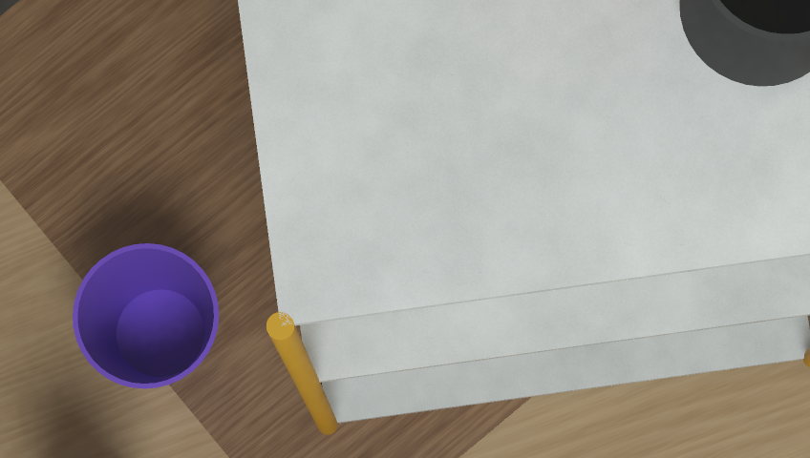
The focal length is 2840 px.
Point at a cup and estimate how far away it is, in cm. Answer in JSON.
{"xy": [145, 316], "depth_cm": 177.5}
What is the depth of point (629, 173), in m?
1.27
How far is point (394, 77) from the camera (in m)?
1.28
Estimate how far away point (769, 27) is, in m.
1.28
